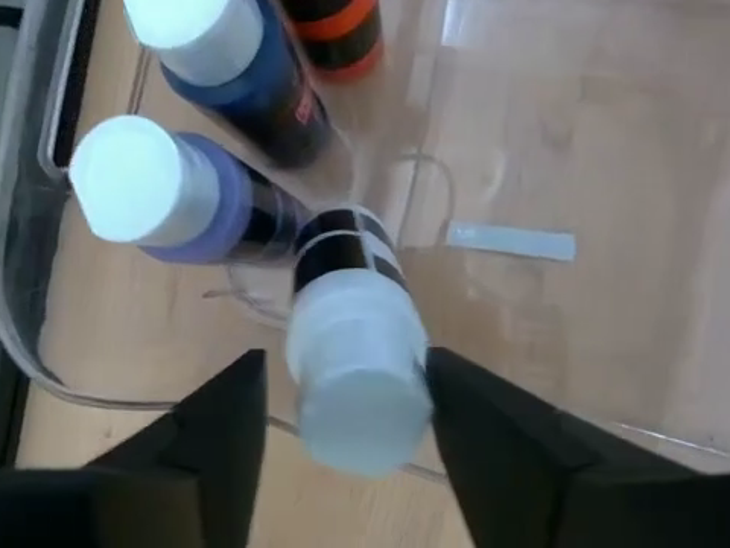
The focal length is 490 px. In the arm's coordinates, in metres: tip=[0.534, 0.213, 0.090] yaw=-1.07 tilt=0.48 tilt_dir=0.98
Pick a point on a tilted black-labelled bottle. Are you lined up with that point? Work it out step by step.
Tilted black-labelled bottle: at (342, 251)
Where the gripper would land: (342, 364)
Error right in the picture ≈ -0.002 m
Error up in the picture ≈ 0.027 m
Picture right, in the arm's axes = (cos(yaw), sin(yaw)) = (cos(-1.07), sin(-1.07)) = (0.480, -0.877)
Picture up, in the arm's axes = (-sin(yaw), cos(yaw)) = (0.877, 0.480)
Move = error right * picture right + error up * picture up = -0.002 * (0.480, -0.877) + 0.027 * (0.877, 0.480) = (0.023, 0.015) m
New position = tip + move = (0.534, 0.213) + (0.023, 0.015) = (0.557, 0.228) m
Length of the move = sqrt(0.023^2 + 0.015^2) = 0.027 m
Lined up (within 0.02 m)? 0.027 >= 0.02, so no
